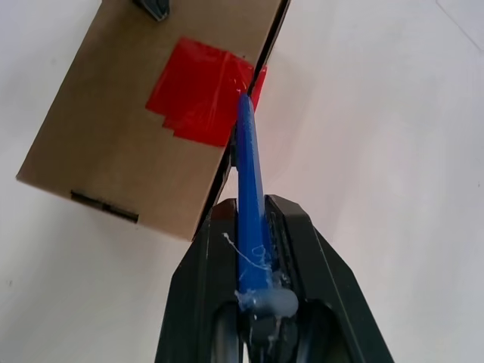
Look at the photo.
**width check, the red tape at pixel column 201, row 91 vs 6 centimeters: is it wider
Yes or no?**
no

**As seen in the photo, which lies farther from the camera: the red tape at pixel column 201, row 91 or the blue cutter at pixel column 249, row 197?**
the red tape

